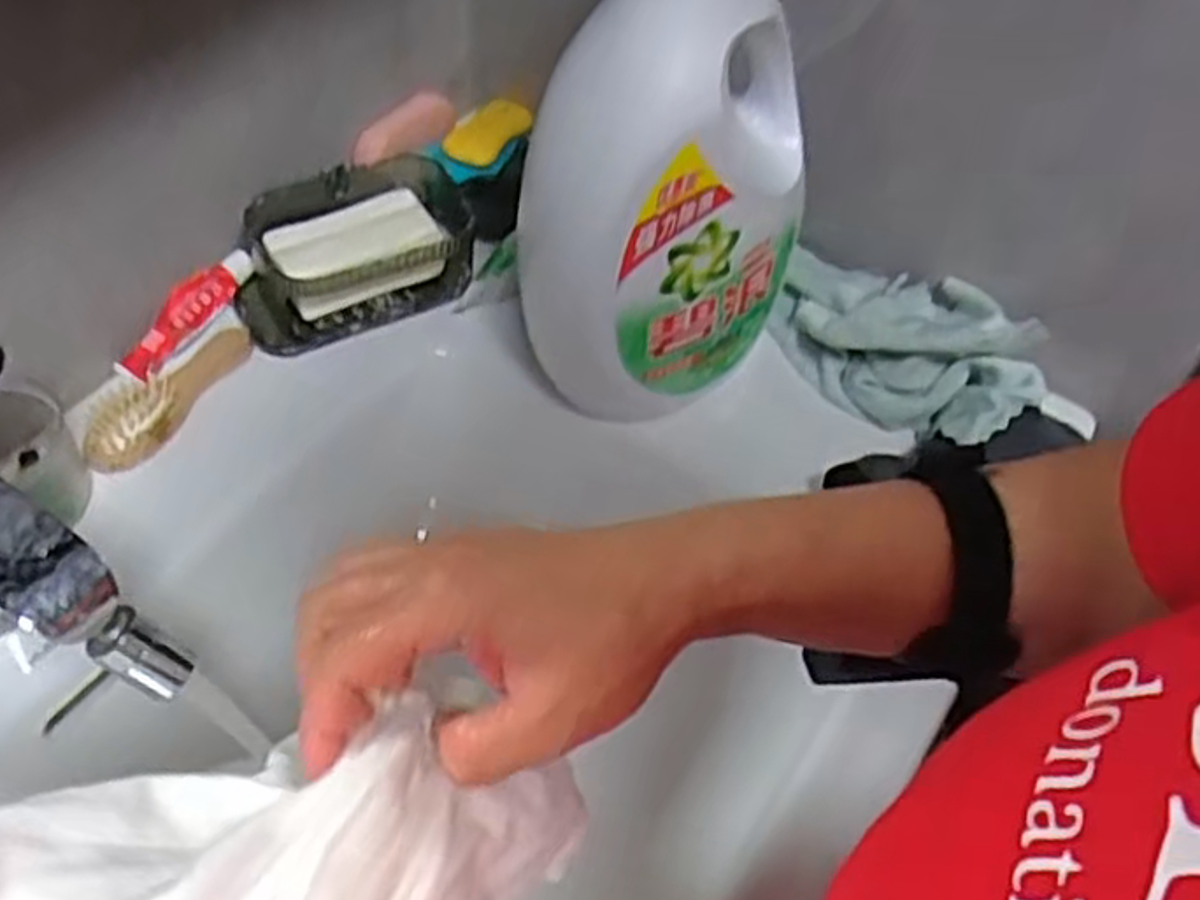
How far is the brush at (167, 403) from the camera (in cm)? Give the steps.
Edge pixels: (79, 441), (250, 355)
Physical size across the view: about 11.6 cm
Size in the image = sqrt((250 - 79)^2 + (441 - 355)^2) = 191 px
Focal length: about 1110 px
Distance = focal length * physical size / size in the image = 1110 * 11.6 / 191 = 67.4 cm
